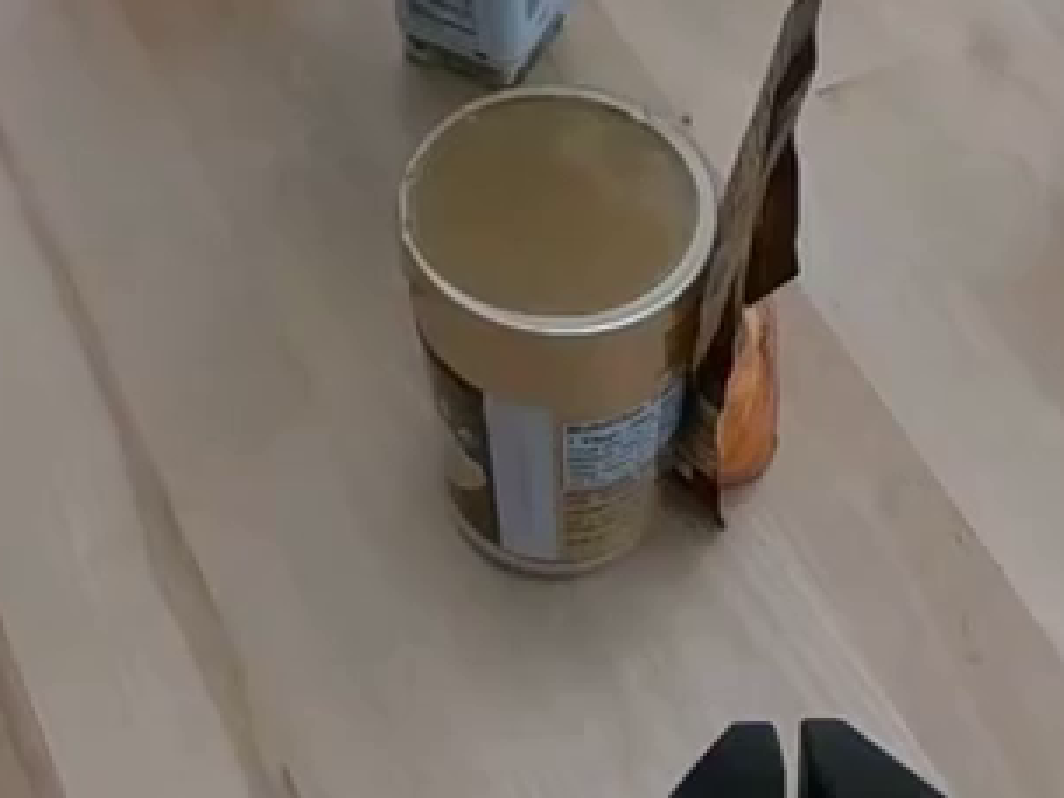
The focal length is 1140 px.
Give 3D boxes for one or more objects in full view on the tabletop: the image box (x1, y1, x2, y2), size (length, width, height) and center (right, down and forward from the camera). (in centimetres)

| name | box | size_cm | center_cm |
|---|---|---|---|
| brown cardboard canister | [399, 88, 718, 574] | [6.0, 5.5, 10.9] | [0.6, -0.3, 26.0] |

